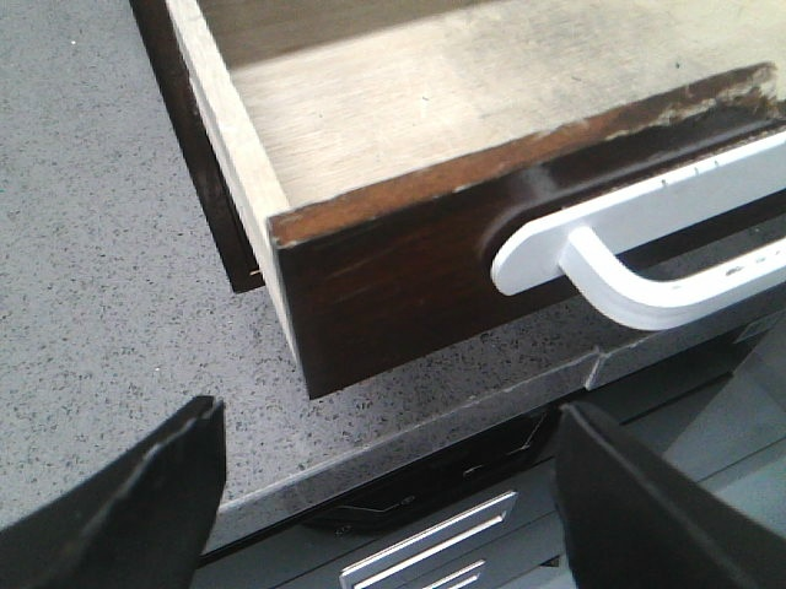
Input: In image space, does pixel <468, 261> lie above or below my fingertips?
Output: above
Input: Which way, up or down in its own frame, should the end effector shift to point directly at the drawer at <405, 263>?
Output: up
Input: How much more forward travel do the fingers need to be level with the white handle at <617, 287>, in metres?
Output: 0.041 m
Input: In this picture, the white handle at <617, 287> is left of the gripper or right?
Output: right
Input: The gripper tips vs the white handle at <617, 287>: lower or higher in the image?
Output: lower
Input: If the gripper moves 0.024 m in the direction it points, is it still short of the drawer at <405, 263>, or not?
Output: yes
